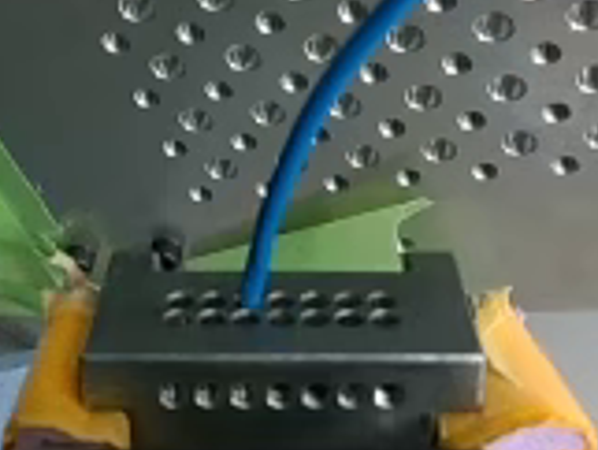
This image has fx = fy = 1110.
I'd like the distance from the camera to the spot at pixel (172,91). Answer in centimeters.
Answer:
28.2 centimeters from the camera.
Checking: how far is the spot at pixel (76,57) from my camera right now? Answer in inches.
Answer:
Estimated at 10.9 inches.
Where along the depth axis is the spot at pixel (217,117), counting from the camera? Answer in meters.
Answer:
I'd estimate 0.288 meters.
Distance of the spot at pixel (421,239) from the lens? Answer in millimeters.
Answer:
317 millimeters.
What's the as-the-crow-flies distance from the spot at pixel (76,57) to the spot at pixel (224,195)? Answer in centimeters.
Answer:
I get 6.2 centimeters.
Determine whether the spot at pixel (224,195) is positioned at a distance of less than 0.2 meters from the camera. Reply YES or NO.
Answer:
NO
